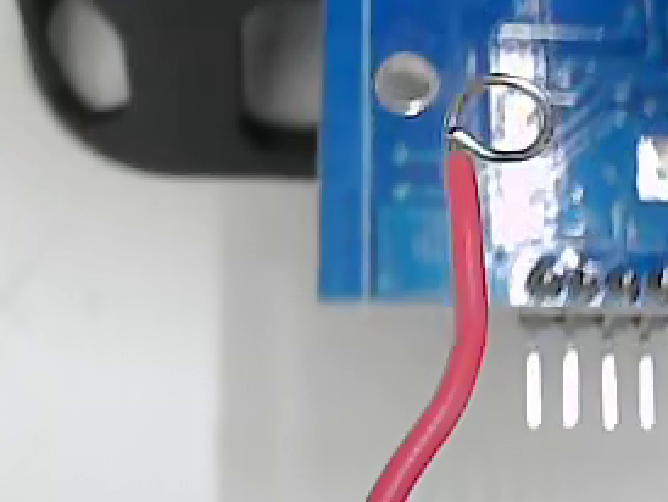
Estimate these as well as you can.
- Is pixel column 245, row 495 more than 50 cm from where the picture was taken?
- no
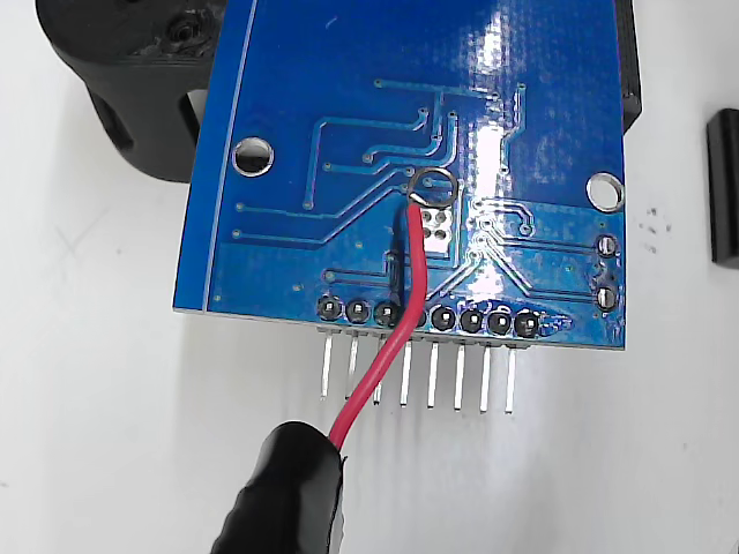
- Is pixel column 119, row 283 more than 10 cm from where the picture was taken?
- yes
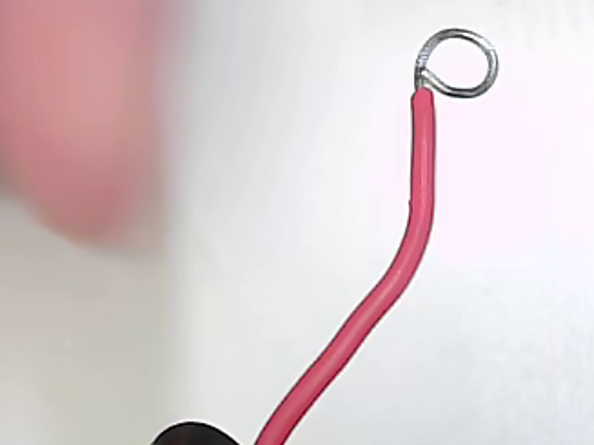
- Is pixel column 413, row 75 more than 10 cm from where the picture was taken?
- yes
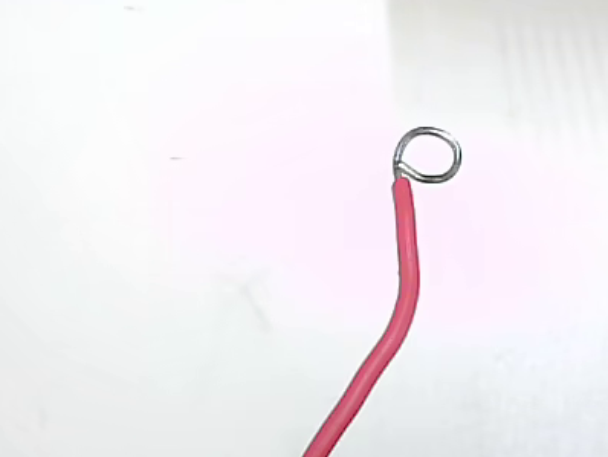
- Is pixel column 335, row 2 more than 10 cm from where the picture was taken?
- yes
